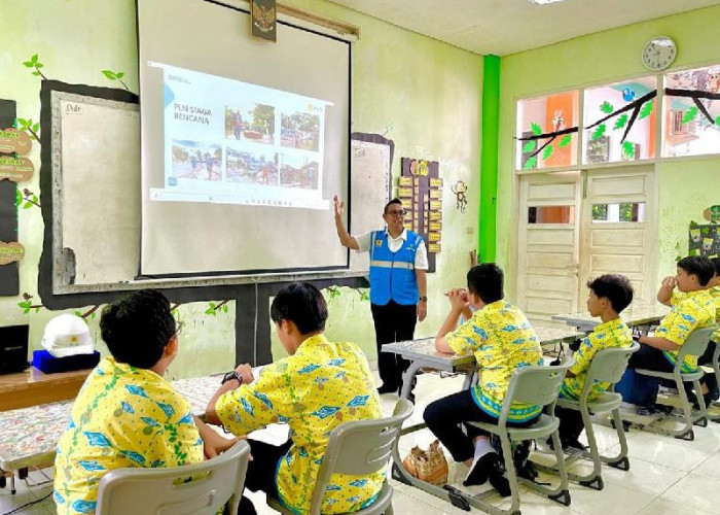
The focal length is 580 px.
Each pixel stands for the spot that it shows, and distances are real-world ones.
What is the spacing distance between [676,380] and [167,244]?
3494mm

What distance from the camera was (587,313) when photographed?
447 cm

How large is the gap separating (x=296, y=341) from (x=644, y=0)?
5.09 m

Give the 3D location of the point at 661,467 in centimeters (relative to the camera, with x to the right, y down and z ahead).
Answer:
(170, 118, 325)

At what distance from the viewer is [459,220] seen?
656 cm

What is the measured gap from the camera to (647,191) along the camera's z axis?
5797 millimetres

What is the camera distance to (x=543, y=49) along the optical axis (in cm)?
649

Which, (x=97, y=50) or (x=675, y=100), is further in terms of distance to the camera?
(x=675, y=100)

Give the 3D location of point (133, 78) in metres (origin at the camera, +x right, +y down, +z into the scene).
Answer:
(-1.54, -1.21, 3.92)

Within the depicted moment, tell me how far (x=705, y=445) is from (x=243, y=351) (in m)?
3.28

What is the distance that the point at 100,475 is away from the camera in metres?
1.27

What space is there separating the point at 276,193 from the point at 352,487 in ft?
10.6

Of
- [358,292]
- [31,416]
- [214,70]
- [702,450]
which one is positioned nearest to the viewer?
[31,416]

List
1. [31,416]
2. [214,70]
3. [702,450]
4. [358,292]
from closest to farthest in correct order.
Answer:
1. [31,416]
2. [702,450]
3. [214,70]
4. [358,292]

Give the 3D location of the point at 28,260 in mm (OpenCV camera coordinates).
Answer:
(-2041, 16, 3553)

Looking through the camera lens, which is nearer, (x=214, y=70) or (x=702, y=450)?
(x=702, y=450)

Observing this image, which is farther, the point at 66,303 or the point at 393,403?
the point at 393,403

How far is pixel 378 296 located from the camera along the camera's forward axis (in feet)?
14.9

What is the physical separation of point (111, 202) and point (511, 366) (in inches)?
109

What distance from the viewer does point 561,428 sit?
3.27 metres

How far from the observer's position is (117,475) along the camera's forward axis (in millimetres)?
1203

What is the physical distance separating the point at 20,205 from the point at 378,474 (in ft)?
9.40

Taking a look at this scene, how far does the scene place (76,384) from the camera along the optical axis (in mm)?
2977
